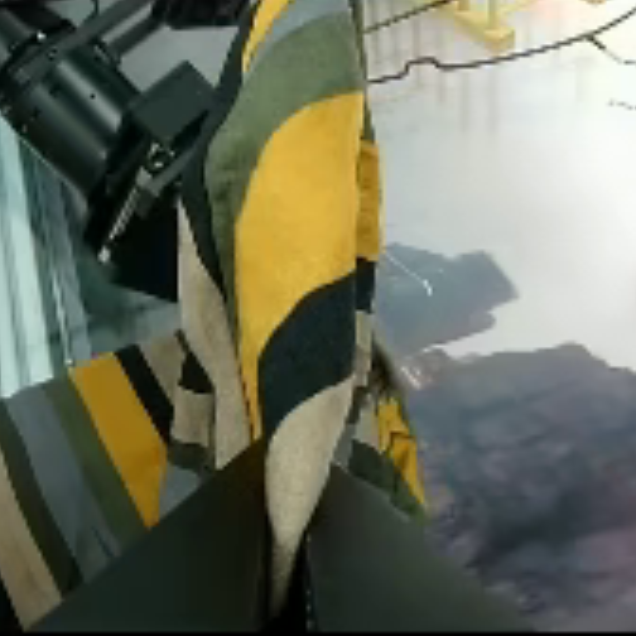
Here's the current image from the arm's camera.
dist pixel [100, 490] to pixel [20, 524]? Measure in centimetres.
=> 4.5 centimetres.
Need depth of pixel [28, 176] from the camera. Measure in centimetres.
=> 68.5 centimetres.
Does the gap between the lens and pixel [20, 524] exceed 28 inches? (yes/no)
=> No.
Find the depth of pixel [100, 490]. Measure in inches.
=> 18.2 inches.
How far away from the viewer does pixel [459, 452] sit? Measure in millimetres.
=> 475 millimetres.
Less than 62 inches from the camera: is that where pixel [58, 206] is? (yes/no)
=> Yes.
